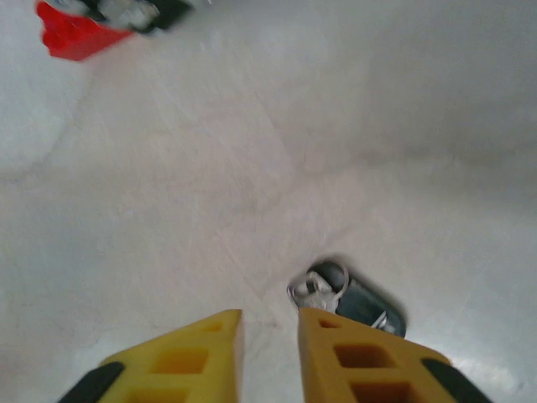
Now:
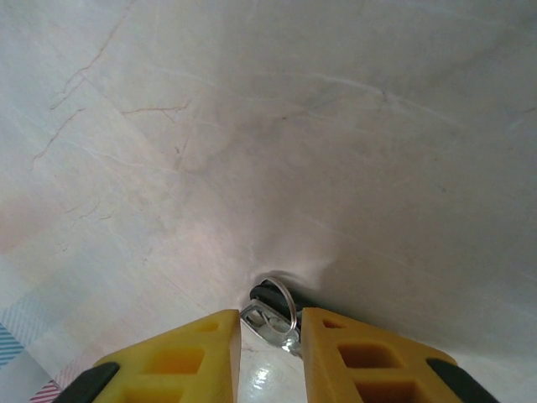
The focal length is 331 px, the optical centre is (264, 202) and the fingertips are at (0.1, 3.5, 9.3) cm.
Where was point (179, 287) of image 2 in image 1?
[235, 261]
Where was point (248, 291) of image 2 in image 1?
[305, 267]
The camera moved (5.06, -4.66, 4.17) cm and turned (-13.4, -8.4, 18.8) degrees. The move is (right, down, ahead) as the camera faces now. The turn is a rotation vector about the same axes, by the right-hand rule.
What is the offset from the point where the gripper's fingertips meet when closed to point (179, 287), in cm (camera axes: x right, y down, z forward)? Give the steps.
In image 1: (235, 261)
Lens distortion: small
With the camera's turn undone = (235, 261) rotated by (13.4, 8.4, -18.8) degrees = (291, 182)
Disparity in x = 291 − 179 = 112 px
Pixels from centre = 291 − 264 = 27 px
Depth = (focal length × move right − pixels from centre × move ahead) ÷ disparity = (331 × 5.06 − 27 × 4.17) ÷ 112 = (1674.86 − 112.59) ÷ 112 = 1562.27 ÷ 112 = 13.9 cm
Right of the camera = (x − centre x) × depth ÷ focal length = (179 − 264) × 13.9 ÷ 331 = -3.6 cm
Down from the camera = (y − centre y) × depth ÷ focal length = (287 − 202) × 13.9 ÷ 331 = 3.6 cm
From the fingertips = (right, down, depth) − fingertips = (-3.6, 3.6, 13.9) − (0.1, 3.5, 9.3) = (-3.7, 0.1, 4.6) cm
Between the fingers? no
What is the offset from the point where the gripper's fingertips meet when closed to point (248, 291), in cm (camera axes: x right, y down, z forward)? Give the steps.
In image 1: (305, 267)
Lens distortion: small
With the camera's turn undone = (305, 267) rotated by (13.4, 8.4, -18.8) degrees = (361, 166)
Disparity in y = 166 − 291 = -125 px
Pixels from centre = 166 − 202 = -36 px
Depth = (focal length × move down − pixels from centre × move ahead) ÷ disparity = (331 × (-4.66) − (-36) × 4.17) ÷ (-125) = (-1542.46 − (-150.12)) ÷ (-125) = -1392.34 ÷ (-125) = 11.1 cm
Right of the camera = (x − centre x) × depth ÷ focal length = (248 − 264) × 11.1 ÷ 331 = -0.5 cm
Down from the camera = (y − centre y) × depth ÷ focal length = (291 − 202) × 11.1 ÷ 331 = 3.0 cm
From the fingertips = (right, down, depth) − fingertips = (-0.5, 3.0, 11.1) − (0.1, 3.5, 9.3) = (-0.6, -0.5, 1.8) cm
Between the fingers? no
